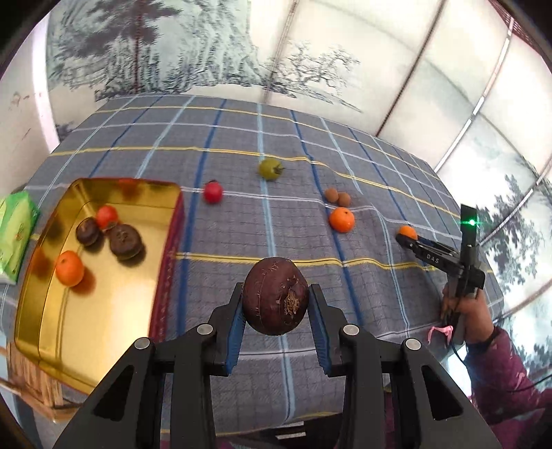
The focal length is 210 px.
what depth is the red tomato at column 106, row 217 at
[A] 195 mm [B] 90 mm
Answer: A
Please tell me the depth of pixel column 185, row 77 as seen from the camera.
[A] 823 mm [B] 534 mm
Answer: B
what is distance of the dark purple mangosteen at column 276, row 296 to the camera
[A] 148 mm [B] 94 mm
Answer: B
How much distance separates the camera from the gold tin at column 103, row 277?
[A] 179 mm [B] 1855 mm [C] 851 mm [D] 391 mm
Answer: A
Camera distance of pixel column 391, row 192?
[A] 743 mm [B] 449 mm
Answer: B
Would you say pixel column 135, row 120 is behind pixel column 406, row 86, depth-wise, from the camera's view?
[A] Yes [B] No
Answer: B
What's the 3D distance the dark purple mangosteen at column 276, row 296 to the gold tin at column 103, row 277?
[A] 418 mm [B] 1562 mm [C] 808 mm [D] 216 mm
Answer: D
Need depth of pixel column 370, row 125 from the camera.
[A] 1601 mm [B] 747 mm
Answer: B
